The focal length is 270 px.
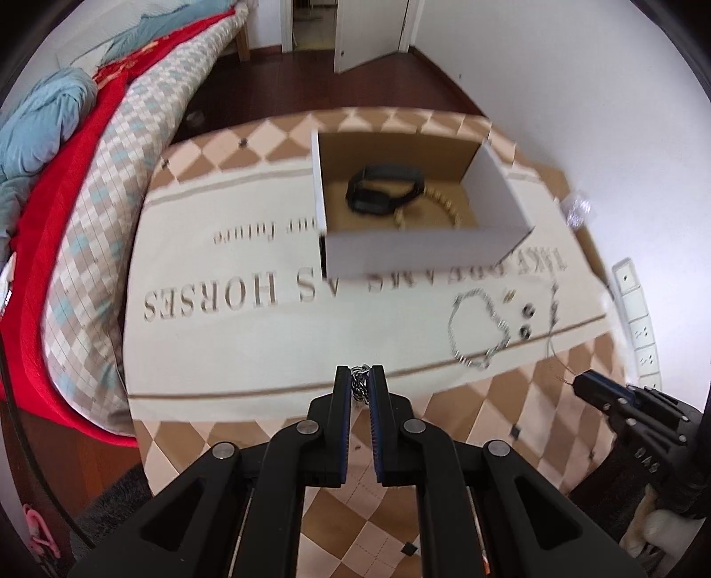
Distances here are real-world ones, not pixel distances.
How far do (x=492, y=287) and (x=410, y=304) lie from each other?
0.092 meters

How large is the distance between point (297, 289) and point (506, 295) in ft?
0.673

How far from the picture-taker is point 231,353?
20.7 centimetres

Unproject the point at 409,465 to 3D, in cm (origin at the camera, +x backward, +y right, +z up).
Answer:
(-6.1, 1.4, -4.3)

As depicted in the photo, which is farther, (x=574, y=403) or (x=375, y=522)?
(x=574, y=403)

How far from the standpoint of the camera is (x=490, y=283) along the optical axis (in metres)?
0.252

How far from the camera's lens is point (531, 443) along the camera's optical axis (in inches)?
7.89

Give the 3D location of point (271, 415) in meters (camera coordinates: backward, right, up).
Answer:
(-0.194, -0.068, -0.090)

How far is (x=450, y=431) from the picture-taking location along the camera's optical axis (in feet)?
0.660

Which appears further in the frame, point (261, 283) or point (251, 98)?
point (251, 98)

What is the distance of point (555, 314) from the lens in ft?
0.819

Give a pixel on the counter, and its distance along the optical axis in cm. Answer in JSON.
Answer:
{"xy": [221, 355], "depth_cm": 20.5}

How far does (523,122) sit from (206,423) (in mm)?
1321

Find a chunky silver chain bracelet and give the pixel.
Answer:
(359,386)

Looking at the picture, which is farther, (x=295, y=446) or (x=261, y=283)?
(x=261, y=283)

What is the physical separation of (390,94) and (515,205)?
1.328 m

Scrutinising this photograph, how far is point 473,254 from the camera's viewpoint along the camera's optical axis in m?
0.225

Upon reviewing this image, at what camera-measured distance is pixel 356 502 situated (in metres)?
0.175

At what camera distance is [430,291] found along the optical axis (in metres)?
0.242
